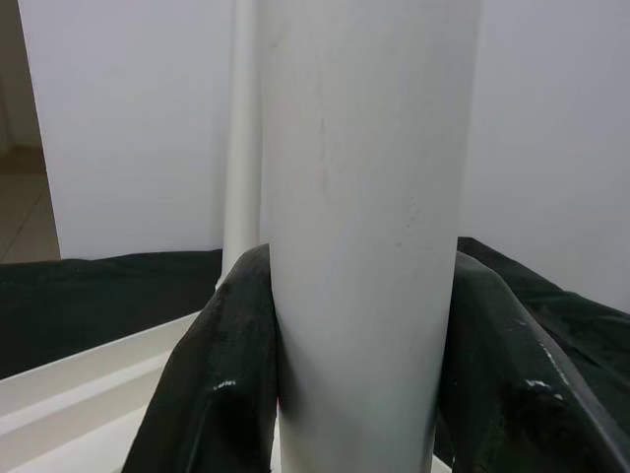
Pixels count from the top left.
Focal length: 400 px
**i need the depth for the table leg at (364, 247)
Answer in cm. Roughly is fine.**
About 6 centimetres from the camera.

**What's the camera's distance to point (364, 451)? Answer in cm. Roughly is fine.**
Roughly 7 centimetres.

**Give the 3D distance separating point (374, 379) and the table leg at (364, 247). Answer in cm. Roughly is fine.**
Looks like 2 centimetres.

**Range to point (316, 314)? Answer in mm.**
63 millimetres.

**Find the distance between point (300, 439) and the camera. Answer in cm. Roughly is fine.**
Approximately 7 centimetres.

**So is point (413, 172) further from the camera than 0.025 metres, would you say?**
Yes

